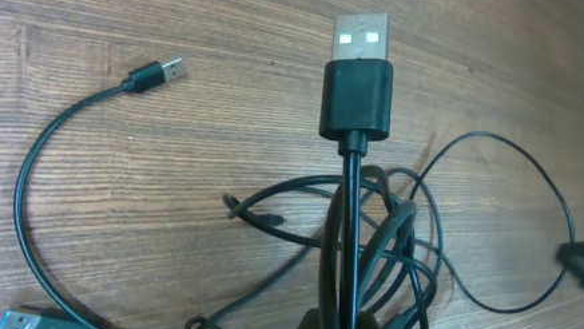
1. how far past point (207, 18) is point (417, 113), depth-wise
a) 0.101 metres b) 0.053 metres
a)
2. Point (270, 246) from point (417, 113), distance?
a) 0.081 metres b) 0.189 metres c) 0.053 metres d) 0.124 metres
b)
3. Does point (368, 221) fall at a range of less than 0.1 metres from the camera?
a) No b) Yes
a)
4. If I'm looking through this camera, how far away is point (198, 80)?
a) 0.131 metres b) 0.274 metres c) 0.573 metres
b)
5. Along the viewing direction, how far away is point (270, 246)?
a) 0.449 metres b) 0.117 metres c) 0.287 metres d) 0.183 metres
c)
